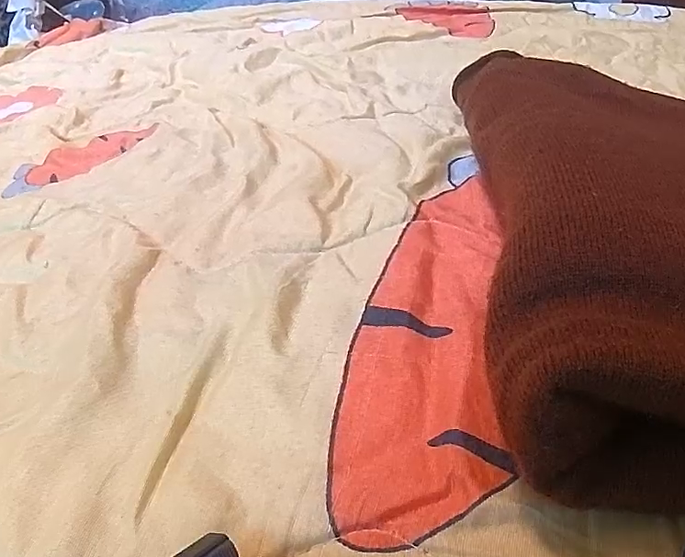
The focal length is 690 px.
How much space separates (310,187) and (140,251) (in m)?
0.082

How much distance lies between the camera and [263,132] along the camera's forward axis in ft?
1.226

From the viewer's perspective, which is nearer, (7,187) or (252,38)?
(7,187)

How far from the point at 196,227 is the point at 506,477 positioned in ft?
0.566

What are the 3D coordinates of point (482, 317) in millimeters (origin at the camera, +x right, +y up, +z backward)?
(45, -12, -217)

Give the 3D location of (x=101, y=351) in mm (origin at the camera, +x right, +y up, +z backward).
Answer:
(-82, -22, -222)

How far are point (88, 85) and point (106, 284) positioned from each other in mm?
340

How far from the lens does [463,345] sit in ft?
0.684

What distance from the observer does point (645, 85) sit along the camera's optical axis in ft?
1.408

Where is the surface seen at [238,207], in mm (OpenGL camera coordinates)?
(-46, 32, -299)

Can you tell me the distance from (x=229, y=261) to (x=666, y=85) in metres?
0.340

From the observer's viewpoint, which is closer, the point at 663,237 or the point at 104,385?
the point at 663,237

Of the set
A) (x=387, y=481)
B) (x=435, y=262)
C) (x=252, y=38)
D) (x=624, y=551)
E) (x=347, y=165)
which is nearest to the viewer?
(x=624, y=551)

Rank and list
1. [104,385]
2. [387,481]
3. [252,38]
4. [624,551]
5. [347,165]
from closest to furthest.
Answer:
[624,551]
[387,481]
[104,385]
[347,165]
[252,38]

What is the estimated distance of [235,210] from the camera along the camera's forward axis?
297mm

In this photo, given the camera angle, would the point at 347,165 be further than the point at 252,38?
No

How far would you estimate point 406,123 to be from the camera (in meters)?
0.370

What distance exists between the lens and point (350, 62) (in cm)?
49.6

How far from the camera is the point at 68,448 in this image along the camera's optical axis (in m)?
0.188

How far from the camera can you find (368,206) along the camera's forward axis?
0.289 metres

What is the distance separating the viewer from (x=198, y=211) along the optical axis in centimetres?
29.9

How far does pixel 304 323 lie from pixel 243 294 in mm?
30

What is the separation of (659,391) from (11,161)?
399 mm
